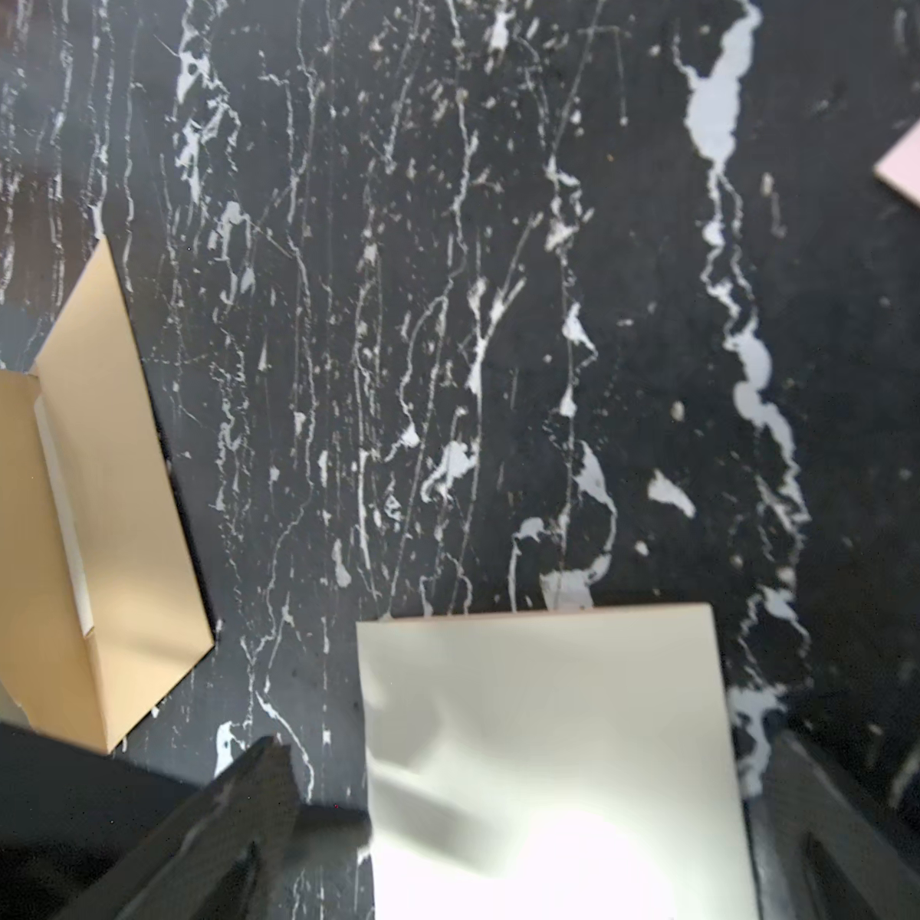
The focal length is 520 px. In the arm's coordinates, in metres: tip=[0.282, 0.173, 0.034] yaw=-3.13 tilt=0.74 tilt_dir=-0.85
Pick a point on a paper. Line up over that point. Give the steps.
Paper: at (551, 745)
Spot straight below the gripper: (591, 714)
Error right in the picture ~ -0.010 m
Error up in the picture ~ -0.008 m
Picture right, in the arm's axes = (cos(yaw), sin(yaw)) = (cos(-3.13), sin(-3.13)) = (-1.000, -0.012)
Picture up, in the arm's axes = (-sin(yaw), cos(yaw)) = (0.012, -1.000)
Move = error right * picture right + error up * picture up = -0.010 * (-1.000, -0.012) + (-0.008) * (0.012, -1.000) = (0.010, 0.008) m
New position = tip + move = (0.282, 0.173) + (0.010, 0.008) = (0.292, 0.181) m
Distance to move = sqrt(0.010**2 + 0.008**2) = 0.013 m
Lined up to begin with (within 0.02 m)? 0.013 < 0.02, so yes
